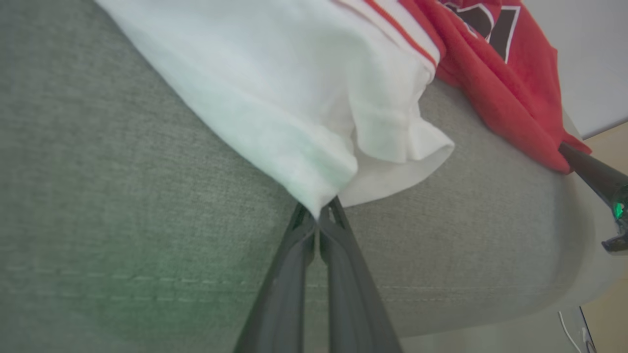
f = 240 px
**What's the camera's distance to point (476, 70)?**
About 14.3 cm.

